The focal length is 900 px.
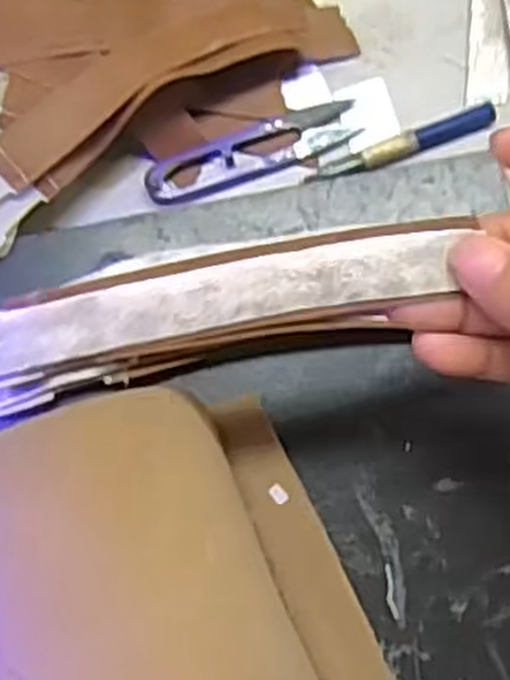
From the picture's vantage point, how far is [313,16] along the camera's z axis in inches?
16.92

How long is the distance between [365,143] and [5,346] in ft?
0.706

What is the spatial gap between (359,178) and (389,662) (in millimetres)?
203

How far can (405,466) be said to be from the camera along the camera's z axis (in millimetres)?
374

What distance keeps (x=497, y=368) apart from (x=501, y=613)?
4.86 inches

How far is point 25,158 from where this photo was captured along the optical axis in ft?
1.279

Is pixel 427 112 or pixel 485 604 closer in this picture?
pixel 485 604

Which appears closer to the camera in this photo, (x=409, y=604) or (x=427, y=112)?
(x=409, y=604)

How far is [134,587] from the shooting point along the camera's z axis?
25.0 centimetres

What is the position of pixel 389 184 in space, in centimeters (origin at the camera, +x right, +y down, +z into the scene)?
(5.7, -6.6, 39.5)

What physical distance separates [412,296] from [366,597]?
0.470 ft

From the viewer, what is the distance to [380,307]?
0.933ft

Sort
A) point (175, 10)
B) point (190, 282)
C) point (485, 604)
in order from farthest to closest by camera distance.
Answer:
point (175, 10) → point (485, 604) → point (190, 282)

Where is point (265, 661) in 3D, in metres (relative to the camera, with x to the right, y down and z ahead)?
(0.003, 0.098, 0.271)

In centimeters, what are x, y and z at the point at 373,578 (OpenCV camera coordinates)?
(4.8, 9.7, 36.5)

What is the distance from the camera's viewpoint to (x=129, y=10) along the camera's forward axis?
40.8cm

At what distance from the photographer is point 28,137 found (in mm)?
390

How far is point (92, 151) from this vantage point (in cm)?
39.8

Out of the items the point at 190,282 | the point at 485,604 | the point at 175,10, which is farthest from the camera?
the point at 175,10

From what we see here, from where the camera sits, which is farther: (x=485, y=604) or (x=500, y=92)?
(x=500, y=92)

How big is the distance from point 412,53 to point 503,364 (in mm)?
197

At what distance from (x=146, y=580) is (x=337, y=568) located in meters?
0.131

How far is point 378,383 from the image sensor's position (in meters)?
0.379
